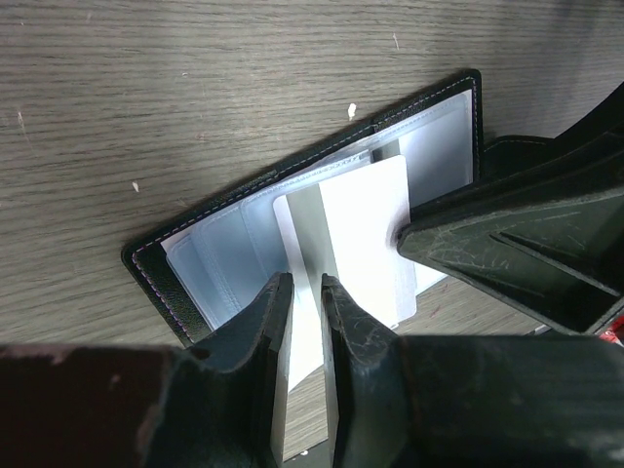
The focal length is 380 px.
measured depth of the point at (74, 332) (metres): 0.12
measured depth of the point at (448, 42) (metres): 0.15
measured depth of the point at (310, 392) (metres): 0.20
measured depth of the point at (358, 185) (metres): 0.15
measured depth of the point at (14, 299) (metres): 0.11
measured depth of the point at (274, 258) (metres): 0.15
